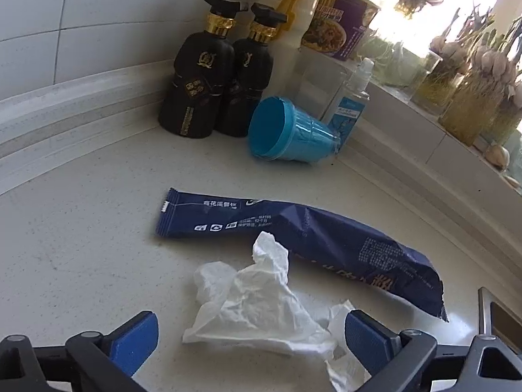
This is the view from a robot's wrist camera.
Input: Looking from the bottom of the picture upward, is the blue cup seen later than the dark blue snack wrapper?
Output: Yes.
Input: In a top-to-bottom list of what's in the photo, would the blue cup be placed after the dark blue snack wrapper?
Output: No.
